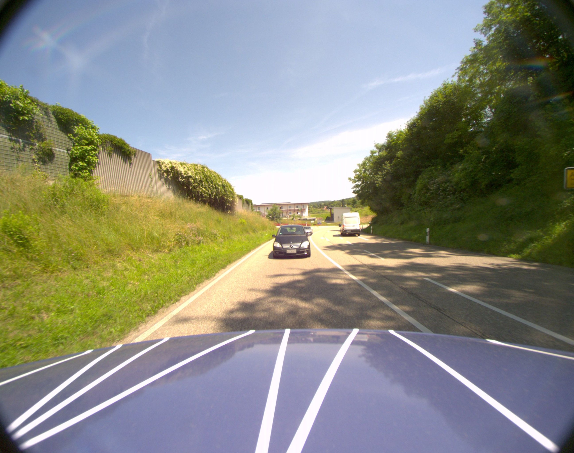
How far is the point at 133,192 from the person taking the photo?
13204 mm

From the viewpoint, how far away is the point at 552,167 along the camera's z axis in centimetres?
867

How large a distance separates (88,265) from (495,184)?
2183 centimetres

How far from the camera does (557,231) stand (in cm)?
750

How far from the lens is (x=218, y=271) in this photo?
7.16 metres

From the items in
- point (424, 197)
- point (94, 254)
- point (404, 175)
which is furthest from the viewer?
point (404, 175)

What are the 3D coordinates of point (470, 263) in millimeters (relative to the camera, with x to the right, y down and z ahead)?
(6509, 1251, 7178)

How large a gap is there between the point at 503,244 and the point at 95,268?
15030 mm

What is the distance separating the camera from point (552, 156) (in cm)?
881

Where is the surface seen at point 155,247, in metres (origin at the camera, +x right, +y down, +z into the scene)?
(-5.25, 0.75, 7.96)

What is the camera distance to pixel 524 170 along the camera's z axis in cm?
964

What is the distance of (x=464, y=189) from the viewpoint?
51.9 ft

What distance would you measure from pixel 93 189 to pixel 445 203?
22.7m

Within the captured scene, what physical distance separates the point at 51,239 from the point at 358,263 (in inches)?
354

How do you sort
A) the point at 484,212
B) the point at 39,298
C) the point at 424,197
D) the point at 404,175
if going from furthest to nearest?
1. the point at 404,175
2. the point at 424,197
3. the point at 484,212
4. the point at 39,298

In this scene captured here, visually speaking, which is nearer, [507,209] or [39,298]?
[39,298]

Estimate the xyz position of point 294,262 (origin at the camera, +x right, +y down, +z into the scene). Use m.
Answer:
(0.28, 1.48, 8.77)

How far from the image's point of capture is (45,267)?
4276 millimetres

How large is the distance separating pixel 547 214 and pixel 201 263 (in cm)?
1447

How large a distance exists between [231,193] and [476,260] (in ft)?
67.4

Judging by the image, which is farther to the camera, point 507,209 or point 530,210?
point 507,209

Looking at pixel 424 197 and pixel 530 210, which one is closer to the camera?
pixel 530 210

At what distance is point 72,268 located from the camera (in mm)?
4917
